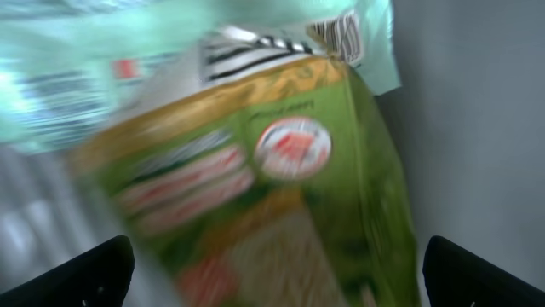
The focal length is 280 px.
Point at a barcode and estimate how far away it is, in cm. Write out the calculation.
Pixel: (337, 31)
Opposite edges: (332, 19), (344, 61)
Size in the image = sqrt((344 - 332)^2 + (61 - 19)^2) = 44 px
Real size ≈ 1.2 cm
Depth = focal length * real size / size in the image = 280 * 1.2 / 44 = 7.6 cm
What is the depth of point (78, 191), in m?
0.112
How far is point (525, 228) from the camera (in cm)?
12.2
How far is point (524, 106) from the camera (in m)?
0.107
